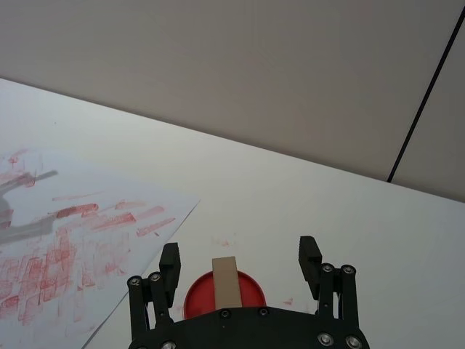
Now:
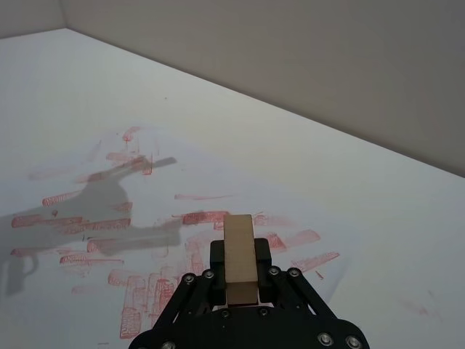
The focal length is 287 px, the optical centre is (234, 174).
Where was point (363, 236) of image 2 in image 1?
[197, 204]
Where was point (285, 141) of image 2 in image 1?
[154, 145]
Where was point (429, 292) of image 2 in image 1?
[233, 232]
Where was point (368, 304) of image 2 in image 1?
[188, 246]
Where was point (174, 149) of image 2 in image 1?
[57, 163]
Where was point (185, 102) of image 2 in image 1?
[72, 124]
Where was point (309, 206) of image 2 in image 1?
[161, 189]
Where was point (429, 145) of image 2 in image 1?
[262, 133]
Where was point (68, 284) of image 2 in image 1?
out of view
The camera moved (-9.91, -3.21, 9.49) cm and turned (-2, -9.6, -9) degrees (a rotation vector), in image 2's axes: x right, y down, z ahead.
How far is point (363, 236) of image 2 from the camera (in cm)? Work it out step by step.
Same point in image 1: (197, 204)
Lens distortion: small
With the camera's turn undone = (197, 204) rotated by (2, 9.6, 9) degrees = (242, 191)
Disparity in x = 242 - 363 = -121 px
Pixels from centre = 242 - 234 = 8 px
Depth = (focal length * move right - pixels from centre * move ahead) / disparity = (287 * (-9.91) - 8 * 9.49) / (-121) = (-2844.17 - 75.92) / (-121) = -2920.09 / (-121) = 24.1 cm
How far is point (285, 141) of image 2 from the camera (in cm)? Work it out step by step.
Same point in image 1: (154, 145)
Lens distortion: small
With the camera's turn undone = (154, 145) rotated by (2, 9.6, 9) degrees = (210, 128)
Disparity in x = 210 - 285 = -75 px
Pixels from centre = 210 - 234 = -24 px
Depth = (focal length * move right - pixels from centre * move ahead) / disparity = (287 * (-9.91) - (-24) * 9.49) / (-75) = (-2844.17 - (-227.76)) / (-75) = -2616.41 / (-75) = 34.9 cm
